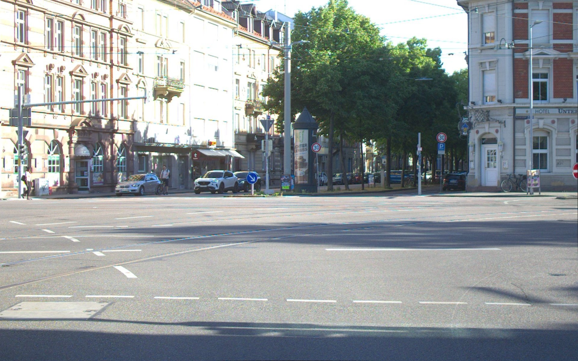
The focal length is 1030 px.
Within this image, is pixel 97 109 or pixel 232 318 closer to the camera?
pixel 232 318

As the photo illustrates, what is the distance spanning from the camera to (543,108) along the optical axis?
57327 mm

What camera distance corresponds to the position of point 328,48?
68.0 m

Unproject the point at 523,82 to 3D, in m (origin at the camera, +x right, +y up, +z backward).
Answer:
(13.17, 5.23, -57.53)

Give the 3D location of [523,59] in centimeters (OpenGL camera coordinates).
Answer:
(1320, 652, -5753)

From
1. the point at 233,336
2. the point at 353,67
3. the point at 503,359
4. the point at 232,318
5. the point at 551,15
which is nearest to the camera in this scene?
the point at 503,359

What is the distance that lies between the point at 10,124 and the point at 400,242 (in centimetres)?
4460

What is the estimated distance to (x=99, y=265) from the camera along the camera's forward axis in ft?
47.1

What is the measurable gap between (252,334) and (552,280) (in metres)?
5.57

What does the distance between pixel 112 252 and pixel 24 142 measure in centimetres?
4653

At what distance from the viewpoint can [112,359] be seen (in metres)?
7.69

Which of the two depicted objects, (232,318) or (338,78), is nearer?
(232,318)

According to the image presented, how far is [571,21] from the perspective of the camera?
57.6m

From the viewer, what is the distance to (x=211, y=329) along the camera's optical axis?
902 cm

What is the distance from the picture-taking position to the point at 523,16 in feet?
188

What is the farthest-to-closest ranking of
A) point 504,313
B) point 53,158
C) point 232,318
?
point 53,158, point 504,313, point 232,318

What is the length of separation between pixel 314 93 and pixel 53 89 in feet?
55.5

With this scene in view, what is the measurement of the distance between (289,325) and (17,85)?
5366cm

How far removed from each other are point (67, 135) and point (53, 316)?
58.0 m

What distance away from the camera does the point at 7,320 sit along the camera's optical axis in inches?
368

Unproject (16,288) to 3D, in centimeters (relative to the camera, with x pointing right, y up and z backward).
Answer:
(-303, -125, -1155)

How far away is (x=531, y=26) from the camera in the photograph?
57.5 metres

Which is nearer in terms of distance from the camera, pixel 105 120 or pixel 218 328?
pixel 218 328
